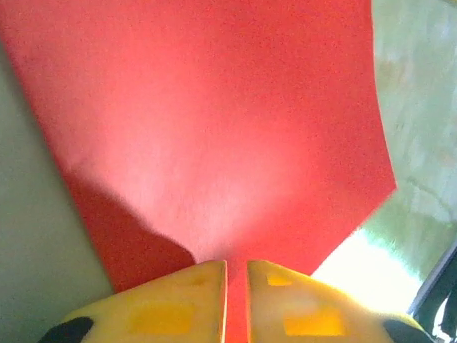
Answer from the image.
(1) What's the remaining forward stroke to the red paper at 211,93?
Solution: around 0.5 centimeters
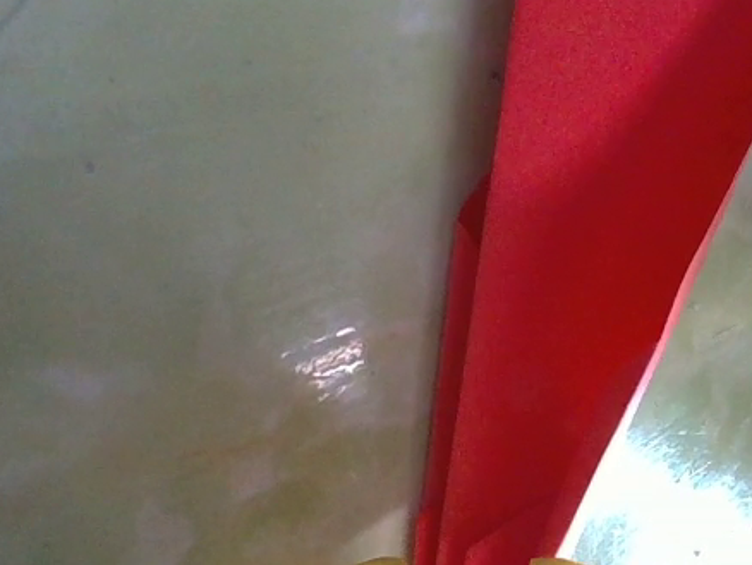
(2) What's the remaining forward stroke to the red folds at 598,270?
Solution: around 3.7 centimeters
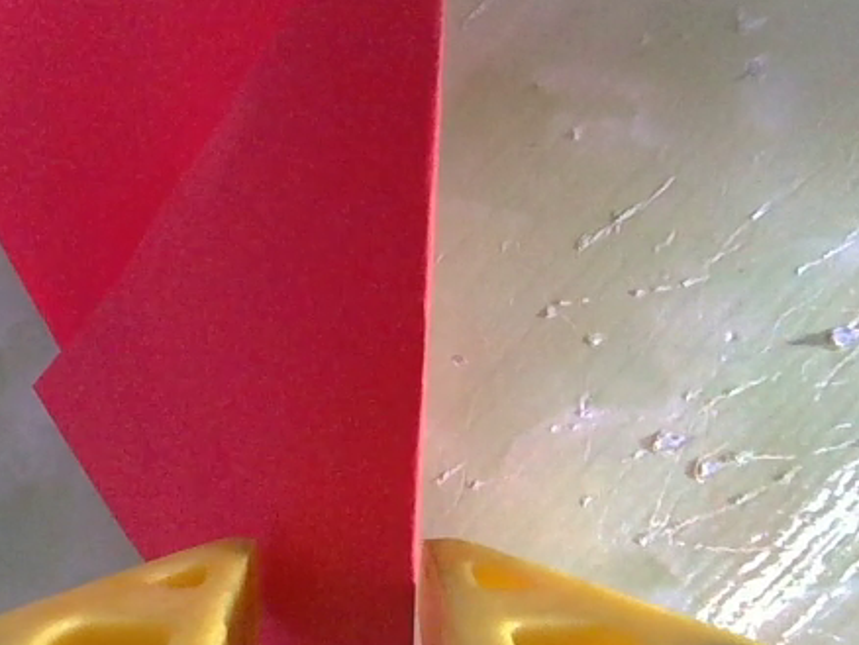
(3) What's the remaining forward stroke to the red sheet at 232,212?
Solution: around 3.4 centimeters
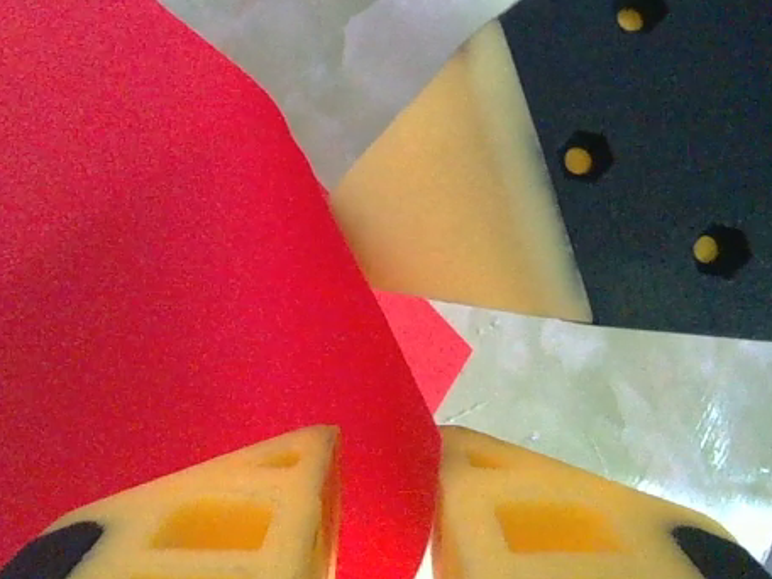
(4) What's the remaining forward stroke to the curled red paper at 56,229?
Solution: around 3.1 centimeters
